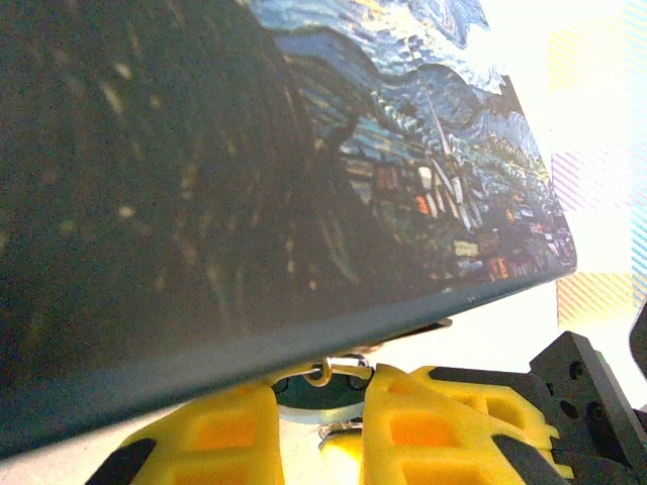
In three-dimensional space, how far apart are point (625, 147) and point (626, 177)?
A. 4.0 centimeters B. 5.7 centimeters
A
Length of the straight line joining point (373, 434) and point (54, 315)?
A. 2.7 centimeters B. 8.7 centimeters C. 1.5 centimeters D. 4.9 centimeters
D
Is point (599, 258) nearer to the camera than point (54, 315), or the other way round?
A. point (54, 315) B. point (599, 258)
A
point (501, 463) further than 10 centimeters from cam
A. Yes B. No
B
What's the spatial distance between point (599, 258) and point (501, 463)?
A. 18.1 centimeters B. 61.7 centimeters C. 40.9 centimeters D. 27.2 centimeters
B
How far is point (626, 177) from where the picture was taken?
A. 35.0 centimeters B. 52.6 centimeters
B
